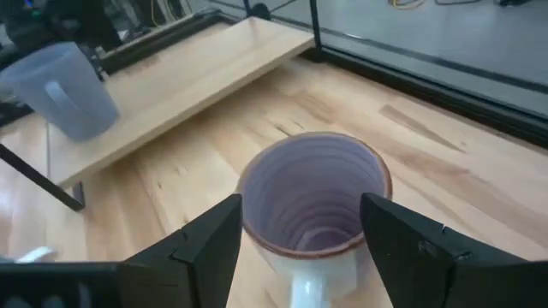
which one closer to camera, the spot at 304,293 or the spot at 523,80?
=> The spot at 304,293 is closer to the camera.
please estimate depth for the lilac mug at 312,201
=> It's roughly 21.4 cm from the lens.
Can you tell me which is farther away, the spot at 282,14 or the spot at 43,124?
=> The spot at 282,14, I'd say.
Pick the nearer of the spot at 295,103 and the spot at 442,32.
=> It looks like the spot at 295,103 is nearer.
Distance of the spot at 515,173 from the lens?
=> 24.0 cm or so.
